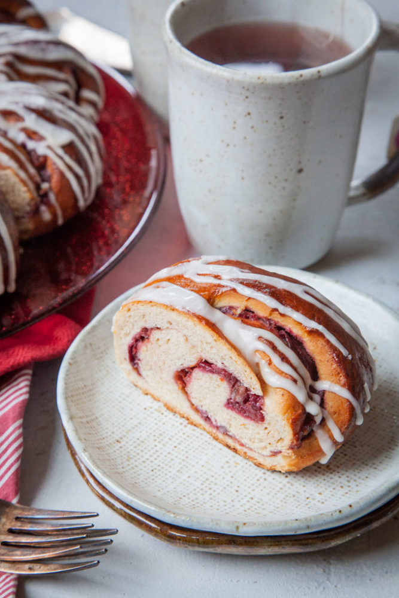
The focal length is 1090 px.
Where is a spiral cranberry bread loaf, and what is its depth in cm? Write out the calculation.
Pixel: (247, 360)
Edge pixels: (125, 302), (361, 414)
Apparent size = √((361 - 125)² + (414 - 302)²) = 261 px
Actual size ≈ 10.2 cm
Depth = focal length × actual size / apparent size = 1090 × 10.2 / 261 = 42.6 cm
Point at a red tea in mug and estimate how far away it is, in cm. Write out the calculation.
Pixel: (268, 46)
Edge pixels: (186, 45), (350, 49)
Apparent size = √((350 - 186)² + (49 - 45)²) = 164 px
Actual size ≈ 7.8 cm
Depth = focal length × actual size / apparent size = 1090 × 7.8 / 164 = 51.8 cm
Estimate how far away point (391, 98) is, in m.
0.672
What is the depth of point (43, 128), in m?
0.538
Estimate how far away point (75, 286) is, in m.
0.502
